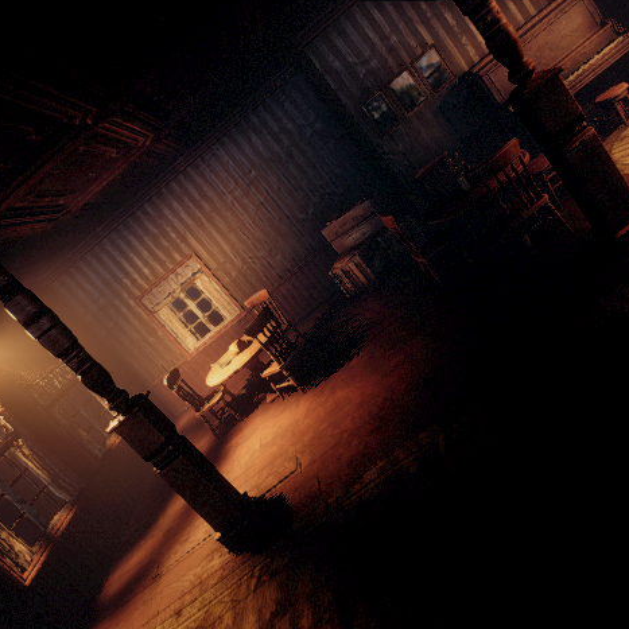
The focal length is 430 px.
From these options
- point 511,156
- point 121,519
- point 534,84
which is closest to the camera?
point 534,84

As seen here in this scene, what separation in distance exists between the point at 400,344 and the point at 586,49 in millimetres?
5221

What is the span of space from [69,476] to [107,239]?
14.3 ft

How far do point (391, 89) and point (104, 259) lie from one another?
20.4 feet

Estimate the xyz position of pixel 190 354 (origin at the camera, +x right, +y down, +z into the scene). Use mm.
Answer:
(-2580, 797, 8945)

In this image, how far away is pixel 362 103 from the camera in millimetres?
6684

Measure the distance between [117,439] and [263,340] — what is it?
3.20 metres

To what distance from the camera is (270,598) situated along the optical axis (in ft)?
11.2

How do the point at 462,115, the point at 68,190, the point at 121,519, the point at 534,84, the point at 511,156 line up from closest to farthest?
1. the point at 534,84
2. the point at 511,156
3. the point at 68,190
4. the point at 121,519
5. the point at 462,115

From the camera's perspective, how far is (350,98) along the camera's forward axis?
264 inches

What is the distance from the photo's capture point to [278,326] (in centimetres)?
594

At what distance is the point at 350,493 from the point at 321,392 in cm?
198

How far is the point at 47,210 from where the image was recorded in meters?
5.20

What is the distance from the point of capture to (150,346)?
8.92 meters

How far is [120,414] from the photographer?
3.87m

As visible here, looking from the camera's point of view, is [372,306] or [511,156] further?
[372,306]

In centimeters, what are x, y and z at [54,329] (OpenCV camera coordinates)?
(-225, 11, 365)

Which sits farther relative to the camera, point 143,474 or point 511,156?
point 143,474

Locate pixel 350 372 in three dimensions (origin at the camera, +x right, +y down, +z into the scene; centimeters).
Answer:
(45, 70, 554)

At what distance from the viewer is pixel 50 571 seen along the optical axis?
5061mm

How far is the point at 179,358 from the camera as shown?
29.7 feet

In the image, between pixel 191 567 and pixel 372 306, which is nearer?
pixel 191 567

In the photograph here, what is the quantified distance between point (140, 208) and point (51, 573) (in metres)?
5.87
